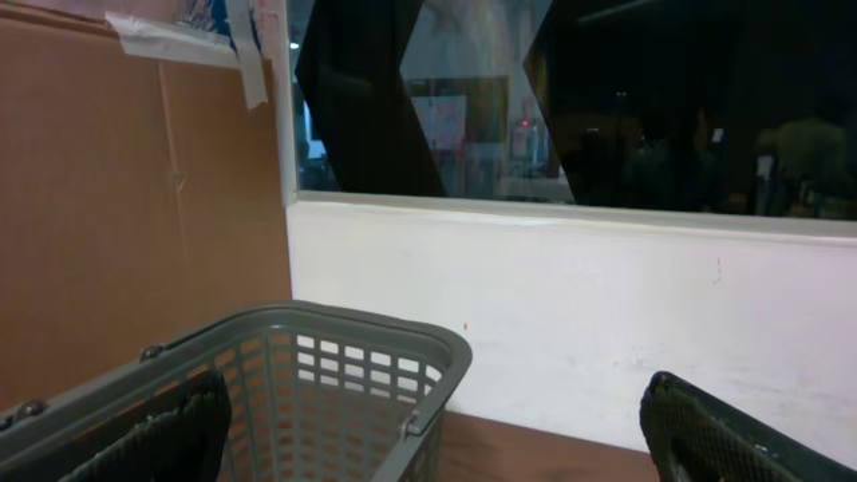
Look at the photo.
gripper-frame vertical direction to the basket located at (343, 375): down
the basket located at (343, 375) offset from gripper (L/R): left: 0.10 meters
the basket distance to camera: 0.51 meters
